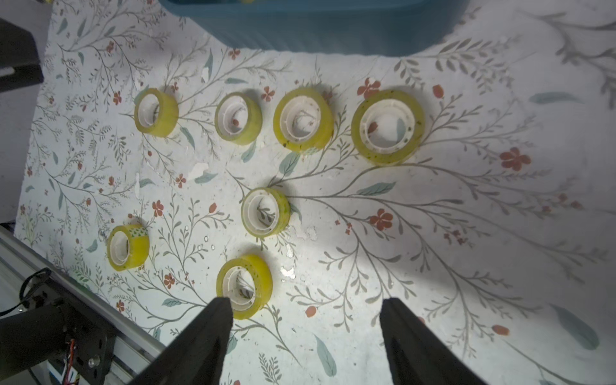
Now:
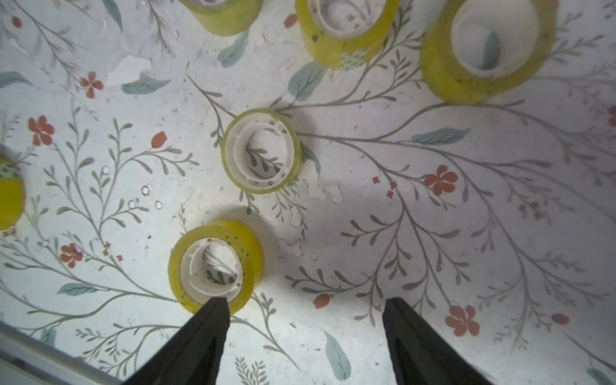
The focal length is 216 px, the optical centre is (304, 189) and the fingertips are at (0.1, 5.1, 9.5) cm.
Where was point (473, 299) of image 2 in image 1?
[421, 311]
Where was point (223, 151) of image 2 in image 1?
[242, 213]
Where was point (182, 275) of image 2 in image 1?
[223, 291]
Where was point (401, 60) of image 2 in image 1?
[344, 143]
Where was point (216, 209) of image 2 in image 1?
[243, 248]
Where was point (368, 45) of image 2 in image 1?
[314, 144]
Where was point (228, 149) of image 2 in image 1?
[244, 211]
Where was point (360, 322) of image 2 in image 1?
[338, 328]
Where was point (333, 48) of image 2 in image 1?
[295, 148]
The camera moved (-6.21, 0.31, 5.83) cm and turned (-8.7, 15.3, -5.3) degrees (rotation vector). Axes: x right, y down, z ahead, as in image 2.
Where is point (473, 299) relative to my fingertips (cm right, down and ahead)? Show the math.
Same point in image 1: (421, 311)
Lens distortion: small
With the camera's turn undone = (421, 311) rotated by (8.7, -15.3, 5.3) degrees = (341, 268)
Parallax in x = 341 − 473 = -132 px
Pixels from centre = 341 − 304 = 37 px
Depth = (focal length × move right − pixels from centre × move ahead) / parallax = (216 × (-6.21) − 37 × 5.83) / (-132) = (-1341.36 − 215.71) / (-132) = -1557.07 / (-132) = 11.8 cm
Right of the camera ≈ 9.2 cm
Down from the camera ≈ 5.7 cm
From the fingertips = (right, down, depth) − fingertips = (9.2, 5.7, 11.8) − (0.1, 5.1, 9.5) = (9.1, 0.6, 2.3) cm
Between the fingers? no
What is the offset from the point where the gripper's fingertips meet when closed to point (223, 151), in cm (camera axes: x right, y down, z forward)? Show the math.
Same point in image 1: (242, 213)
Lens distortion: small
With the camera's turn undone = (242, 213) rotated by (8.7, -15.3, 5.3) degrees = (172, 171)
Parallax in x = 172 − 223 = -51 px
Pixels from centre = 172 − 304 = -132 px
Depth = (focal length × move right − pixels from centre × move ahead) / parallax = (216 × (-6.21) − (-132) × 5.83) / (-51) = (-1341.36 − (-769.56)) / (-51) = -571.8 / (-51) = 11.2 cm
Right of the camera ≈ -4.2 cm
Down from the camera ≈ -1.8 cm
From the fingertips = (right, down, depth) − fingertips = (-4.2, -1.8, 11.2) − (0.1, 5.1, 9.5) = (-4.3, -6.9, 1.7) cm
Between the fingers? no
